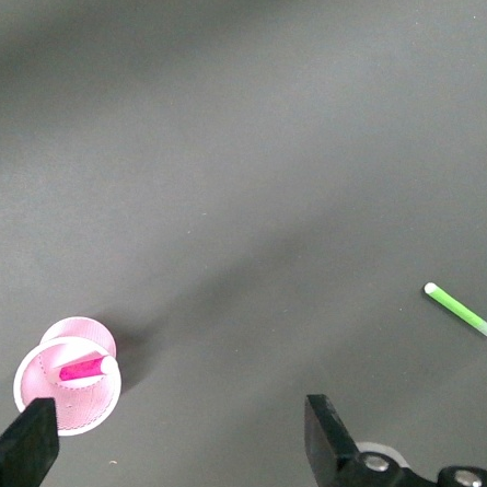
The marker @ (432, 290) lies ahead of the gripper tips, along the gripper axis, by 337 mm.
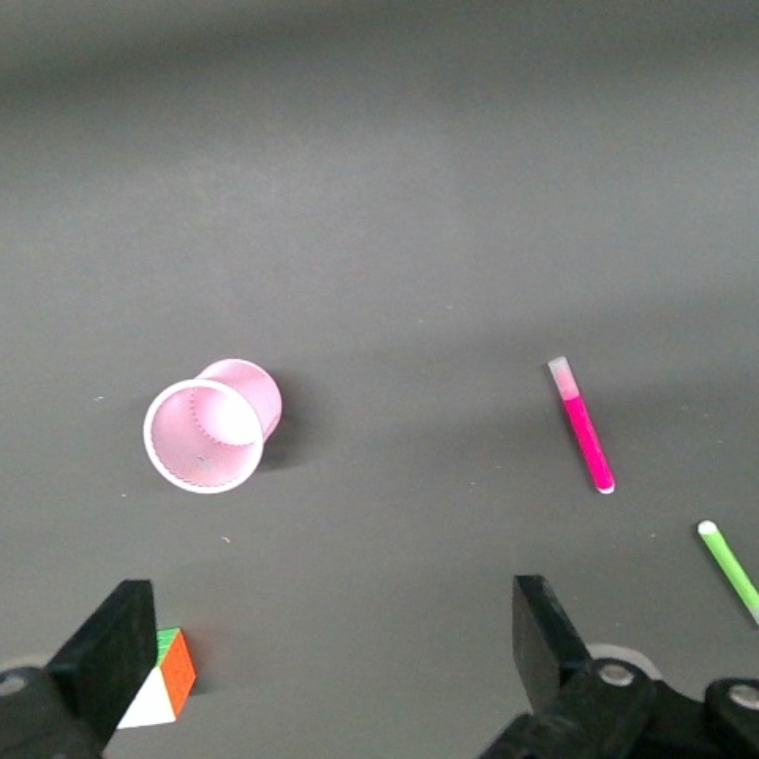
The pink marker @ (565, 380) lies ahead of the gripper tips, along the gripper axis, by 365 mm.
